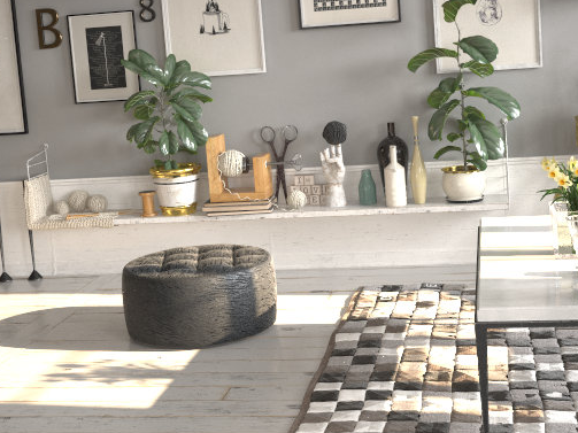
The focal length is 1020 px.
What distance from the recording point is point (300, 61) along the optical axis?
580 cm

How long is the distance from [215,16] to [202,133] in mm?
708

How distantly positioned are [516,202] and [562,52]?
34.4 inches

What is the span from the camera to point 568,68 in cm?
552

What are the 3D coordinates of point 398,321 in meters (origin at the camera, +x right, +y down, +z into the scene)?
(0.51, 0.48, 4.73)

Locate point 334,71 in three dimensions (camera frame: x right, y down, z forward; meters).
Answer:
(0.26, -0.83, 5.77)

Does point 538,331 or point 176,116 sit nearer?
point 538,331

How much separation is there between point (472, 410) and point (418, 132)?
96.0 inches

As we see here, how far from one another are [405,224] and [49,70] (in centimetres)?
231

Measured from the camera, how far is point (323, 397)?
3.84 metres

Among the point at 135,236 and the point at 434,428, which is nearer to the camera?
the point at 434,428

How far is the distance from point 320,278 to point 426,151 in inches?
37.1

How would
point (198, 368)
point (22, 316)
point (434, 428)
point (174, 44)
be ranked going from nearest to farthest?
1. point (434, 428)
2. point (198, 368)
3. point (22, 316)
4. point (174, 44)

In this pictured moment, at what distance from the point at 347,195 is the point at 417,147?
0.57 m

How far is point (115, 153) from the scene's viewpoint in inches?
241

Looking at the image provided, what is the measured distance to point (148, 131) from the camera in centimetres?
558

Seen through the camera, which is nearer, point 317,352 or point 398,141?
point 317,352

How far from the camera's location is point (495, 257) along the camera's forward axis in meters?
3.74

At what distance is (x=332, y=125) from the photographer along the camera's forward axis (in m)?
5.62

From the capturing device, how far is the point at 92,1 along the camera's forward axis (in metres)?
5.96

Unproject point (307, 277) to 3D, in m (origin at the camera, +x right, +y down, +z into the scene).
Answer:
(0.10, 0.34, 5.79)

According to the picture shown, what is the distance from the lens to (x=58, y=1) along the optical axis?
6.00 meters

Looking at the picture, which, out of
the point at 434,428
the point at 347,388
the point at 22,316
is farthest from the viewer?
the point at 22,316
